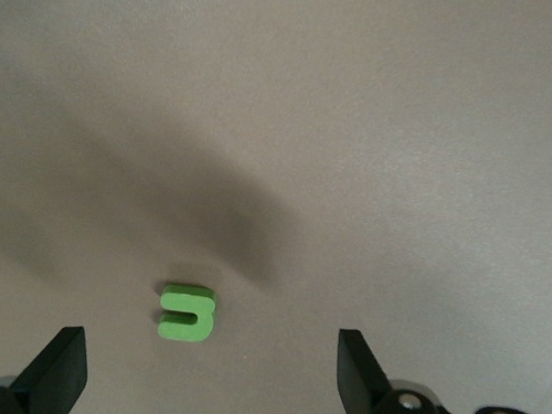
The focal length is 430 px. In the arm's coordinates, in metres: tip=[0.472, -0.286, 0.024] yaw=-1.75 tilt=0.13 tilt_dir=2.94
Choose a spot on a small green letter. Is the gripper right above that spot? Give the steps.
Small green letter: pixel (186, 312)
Spot straight below the gripper: (215, 321)
Error right in the picture: about -0.013 m
Error up in the picture: about 0.001 m
Picture right, in the arm's axes = (cos(yaw), sin(yaw)) = (cos(-1.75), sin(-1.75)) = (-0.178, -0.984)
Picture up, in the arm's axes = (-sin(yaw), cos(yaw)) = (0.984, -0.178)
Move = error right * picture right + error up * picture up = -0.013 * (-0.178, -0.984) + 0.001 * (0.984, -0.178) = (0.003, 0.013) m
New position = tip + move = (0.472, -0.286) + (0.003, 0.013) = (0.475, -0.273) m
Distance to move = sqrt(0.003^2 + 0.013^2) = 0.013 m
Lined up (within 0.02 m)? 0.013 < 0.02, so yes
